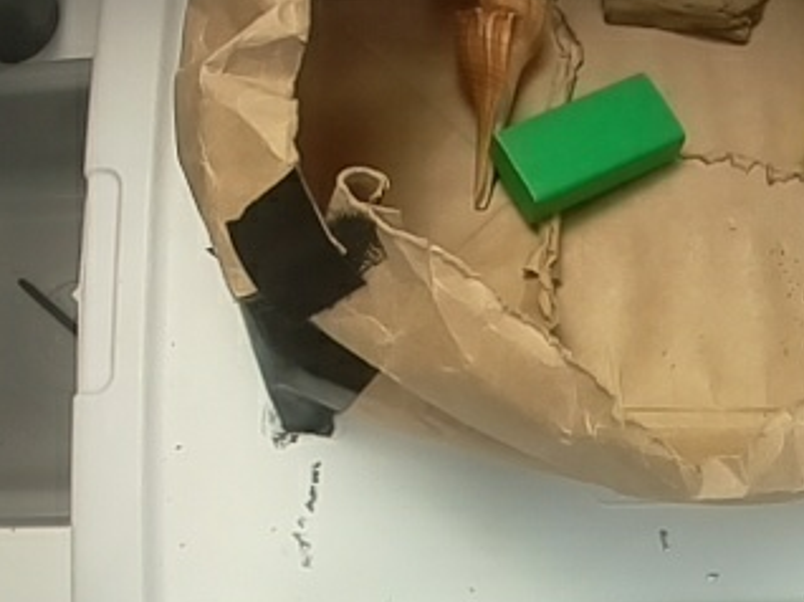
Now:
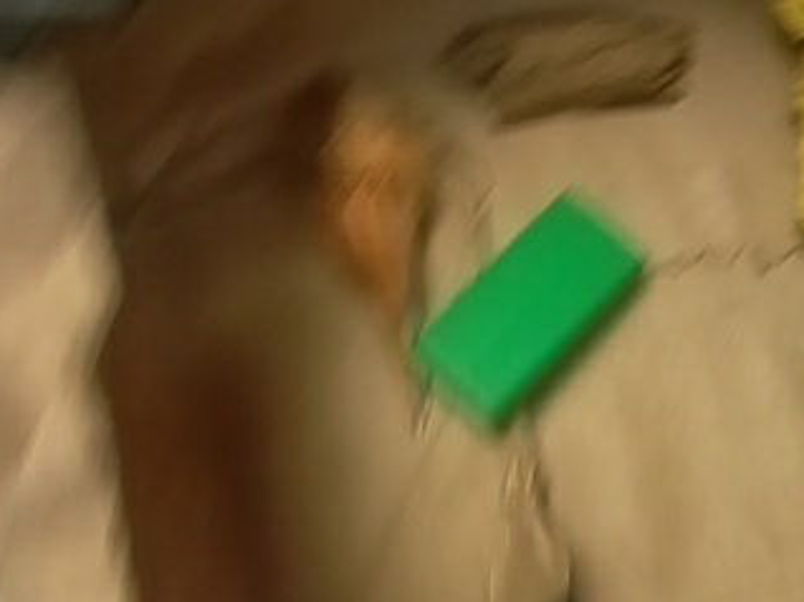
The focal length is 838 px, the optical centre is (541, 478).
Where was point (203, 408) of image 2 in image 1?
[319, 149]
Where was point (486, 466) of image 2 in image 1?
[520, 248]
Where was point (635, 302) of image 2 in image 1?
[667, 173]
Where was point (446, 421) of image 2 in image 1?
[502, 207]
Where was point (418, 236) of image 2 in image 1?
[522, 72]
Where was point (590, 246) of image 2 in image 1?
[646, 114]
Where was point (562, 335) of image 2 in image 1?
[605, 167]
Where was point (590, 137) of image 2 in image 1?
[670, 49]
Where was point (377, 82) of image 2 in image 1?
out of view
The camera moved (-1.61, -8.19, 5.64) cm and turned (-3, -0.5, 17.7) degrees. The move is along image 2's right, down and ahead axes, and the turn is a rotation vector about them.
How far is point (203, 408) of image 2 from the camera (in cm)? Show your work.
Match in image 1: (319, 149)
Lens distortion: small
Corrected for the turn = (319, 149) rotated by (3, 0.5, -17.7) degrees = (225, 183)
Parallax in y = 183 - 408 = -225 px
Pixels from centre = 183 - 478 = -295 px
Depth = (focal length * move down - pixels from centre * move ahead) / parallax = (838 * (-8.19) - (-295) * 5.64) / (-225) = (-6863.22 - (-1663.8)) / (-225) = -5199.42 / (-225) = 23.1 cm
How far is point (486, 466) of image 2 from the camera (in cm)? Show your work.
Match in image 1: (520, 248)
Lens distortion: small
Corrected for the turn = (520, 248) rotated by (3, 0.5, -17.7) degrees = (450, 217)
Parallax in y = 217 - 466 = -249 px
Pixels from centre = 217 - 478 = -261 px
Depth = (focal length * move down - pixels from centre * move ahead) / parallax = (838 * (-8.19) - (-261) * 5.64) / (-249) = (-6863.22 - (-1472.04)) / (-249) = -5391.18 / (-249) = 21.7 cm
